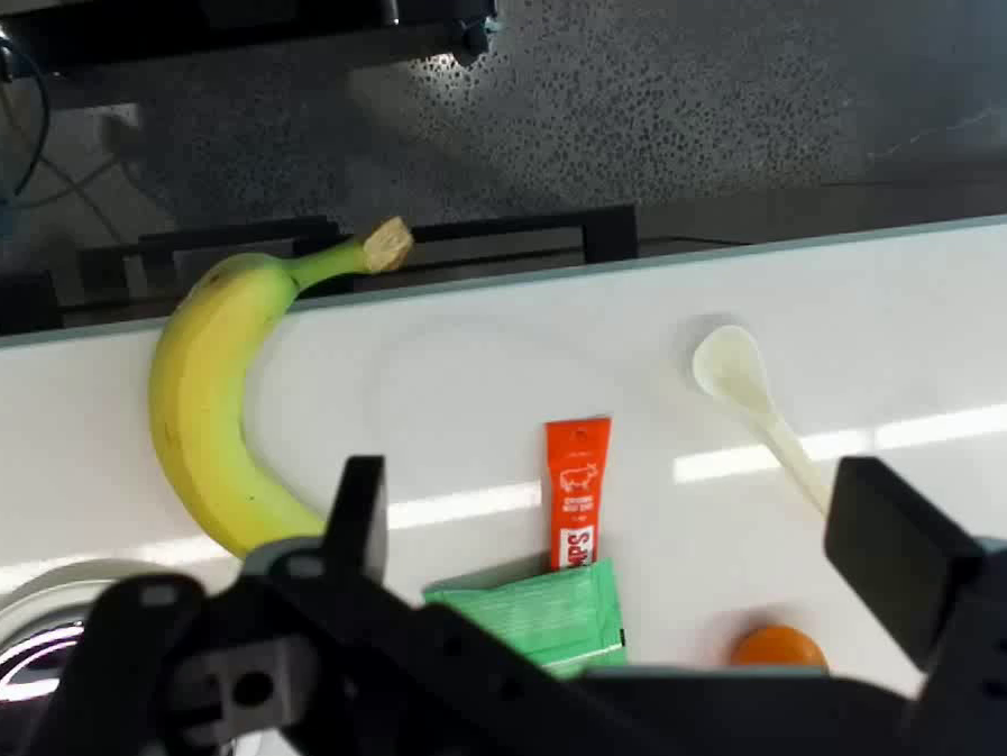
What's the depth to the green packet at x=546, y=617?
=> 427 millimeters
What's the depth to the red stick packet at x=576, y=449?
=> 428 millimeters
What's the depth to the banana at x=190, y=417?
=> 364 millimeters
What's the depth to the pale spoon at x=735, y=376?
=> 434 millimeters
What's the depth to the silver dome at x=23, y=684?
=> 386 millimeters
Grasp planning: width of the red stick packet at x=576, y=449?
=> 30 millimeters
